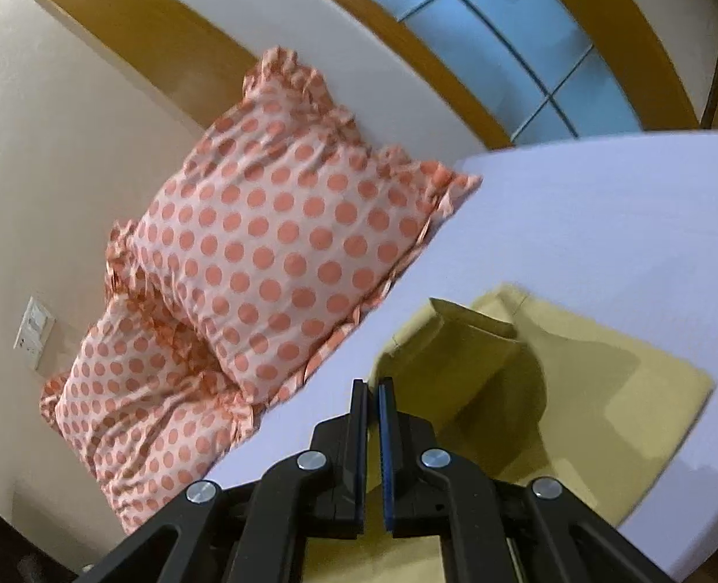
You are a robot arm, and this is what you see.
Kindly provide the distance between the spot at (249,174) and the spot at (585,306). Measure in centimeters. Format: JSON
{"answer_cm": 43.1}

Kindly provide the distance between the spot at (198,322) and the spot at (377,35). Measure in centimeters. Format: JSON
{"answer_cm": 61.2}

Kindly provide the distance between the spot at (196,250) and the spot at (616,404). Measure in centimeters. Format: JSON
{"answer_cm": 48.8}

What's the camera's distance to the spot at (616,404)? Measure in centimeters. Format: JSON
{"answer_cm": 12.5}

